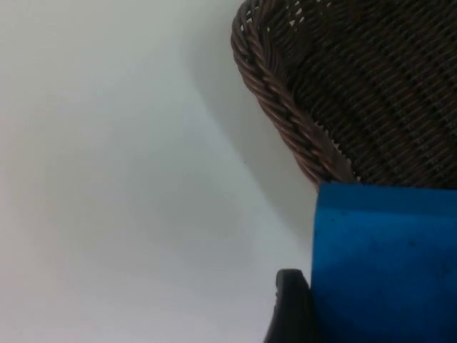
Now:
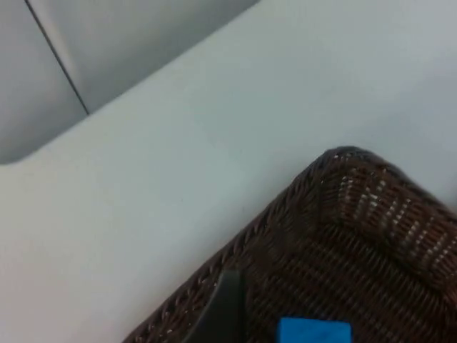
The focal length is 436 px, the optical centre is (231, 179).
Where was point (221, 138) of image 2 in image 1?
out of view
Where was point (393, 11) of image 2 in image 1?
out of view
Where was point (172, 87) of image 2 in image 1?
out of view
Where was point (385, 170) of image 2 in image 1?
out of view
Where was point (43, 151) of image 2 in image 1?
out of view
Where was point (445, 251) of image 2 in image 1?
out of view
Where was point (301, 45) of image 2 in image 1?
out of view
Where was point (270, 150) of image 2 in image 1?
out of view
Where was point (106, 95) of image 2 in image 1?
out of view
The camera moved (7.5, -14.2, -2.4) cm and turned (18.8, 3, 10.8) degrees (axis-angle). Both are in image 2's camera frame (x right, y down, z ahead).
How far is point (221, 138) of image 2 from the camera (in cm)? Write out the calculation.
In image 1: out of view, so can't triangulate
Depth: about 45.9 cm
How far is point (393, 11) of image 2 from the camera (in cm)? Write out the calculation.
In image 1: out of view, so can't triangulate
Depth: about 53.1 cm
